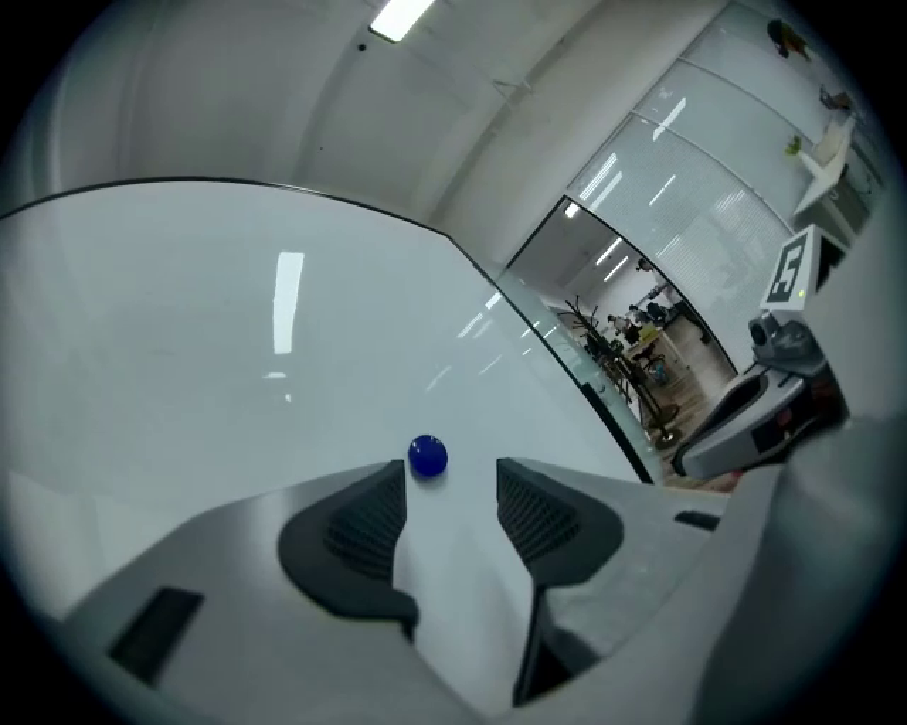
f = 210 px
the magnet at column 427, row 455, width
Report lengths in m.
Around 0.026 m across.
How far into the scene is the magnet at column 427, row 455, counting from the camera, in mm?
The depth is 137 mm.
